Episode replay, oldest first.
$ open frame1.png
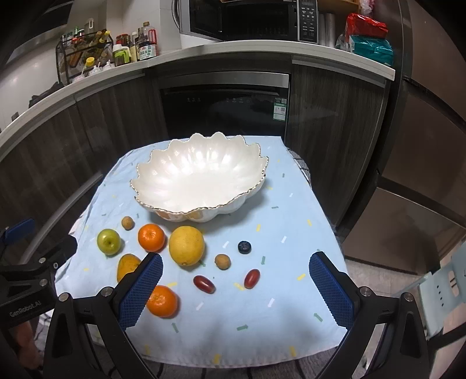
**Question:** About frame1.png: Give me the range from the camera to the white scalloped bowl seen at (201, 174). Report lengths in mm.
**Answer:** Around 421 millimeters.

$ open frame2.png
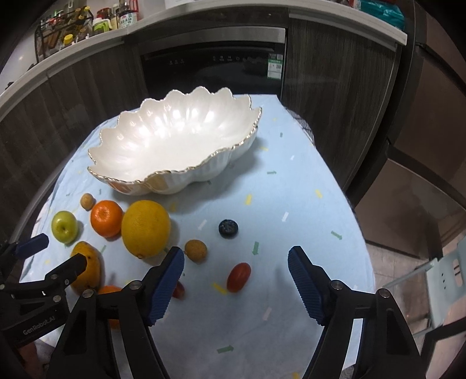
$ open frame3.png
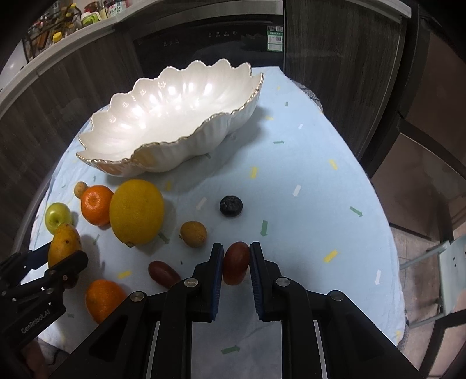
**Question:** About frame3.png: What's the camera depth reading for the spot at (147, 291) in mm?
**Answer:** Around 132 millimeters.

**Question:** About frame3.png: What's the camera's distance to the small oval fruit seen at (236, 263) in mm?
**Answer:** Around 108 millimeters.

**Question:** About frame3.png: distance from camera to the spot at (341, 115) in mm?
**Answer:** Around 456 millimeters.

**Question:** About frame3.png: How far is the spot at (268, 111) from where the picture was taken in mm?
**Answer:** Around 252 millimeters.

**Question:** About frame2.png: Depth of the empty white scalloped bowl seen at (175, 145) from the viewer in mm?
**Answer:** Around 296 millimeters.

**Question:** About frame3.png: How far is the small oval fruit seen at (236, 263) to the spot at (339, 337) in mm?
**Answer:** Around 76 millimeters.

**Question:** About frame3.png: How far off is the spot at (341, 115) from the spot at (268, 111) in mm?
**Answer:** Around 377 millimeters.

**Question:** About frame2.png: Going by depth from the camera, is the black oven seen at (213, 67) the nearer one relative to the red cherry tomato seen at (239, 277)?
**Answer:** Nope.

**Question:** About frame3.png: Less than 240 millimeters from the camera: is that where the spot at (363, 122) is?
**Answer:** Nope.

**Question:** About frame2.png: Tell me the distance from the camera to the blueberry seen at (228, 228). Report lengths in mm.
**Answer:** Around 188 millimeters.

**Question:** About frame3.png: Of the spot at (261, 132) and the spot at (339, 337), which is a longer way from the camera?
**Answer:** The spot at (261, 132).

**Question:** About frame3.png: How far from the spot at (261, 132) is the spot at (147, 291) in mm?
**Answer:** Around 226 millimeters.

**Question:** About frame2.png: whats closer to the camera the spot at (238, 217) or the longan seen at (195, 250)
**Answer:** The longan seen at (195, 250).

